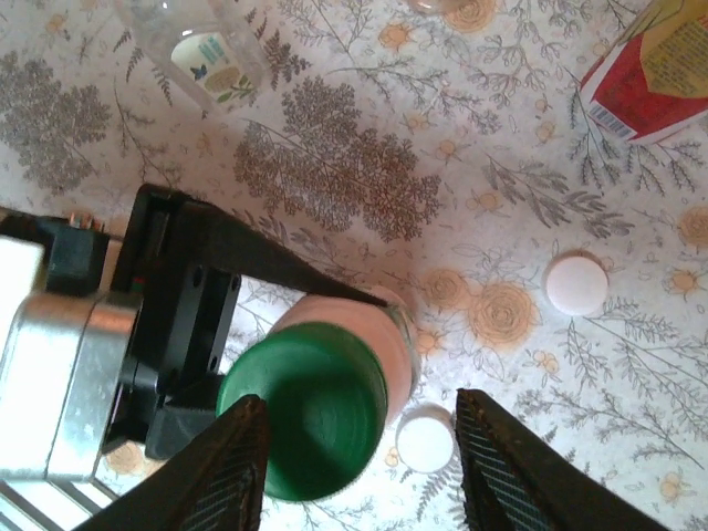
Operator: i want the green cap @ column 318, row 376 where the white bottle cap @ column 576, row 281 is. how far left/right, up/down and forward/back in camera terms?
Robot: 15.2 centimetres right, 1.7 centimetres up, 17.9 centimetres forward
Operator: Is the width of the white bottle cap @ column 576, row 281 under 9.5 centimetres?
Robot: yes
